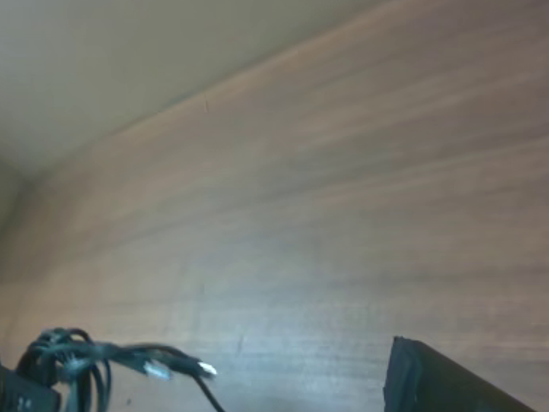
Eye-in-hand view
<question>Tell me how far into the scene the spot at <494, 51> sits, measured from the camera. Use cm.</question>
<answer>The depth is 41.4 centimetres.</answer>
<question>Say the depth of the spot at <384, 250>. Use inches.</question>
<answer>It's 14.8 inches away.</answer>
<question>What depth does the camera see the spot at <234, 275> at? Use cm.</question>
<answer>Close to 45.6 centimetres.</answer>
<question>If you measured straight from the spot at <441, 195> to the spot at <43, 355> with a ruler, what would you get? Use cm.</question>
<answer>My estimate is 30.1 centimetres.</answer>
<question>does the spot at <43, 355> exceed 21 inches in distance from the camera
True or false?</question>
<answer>false</answer>
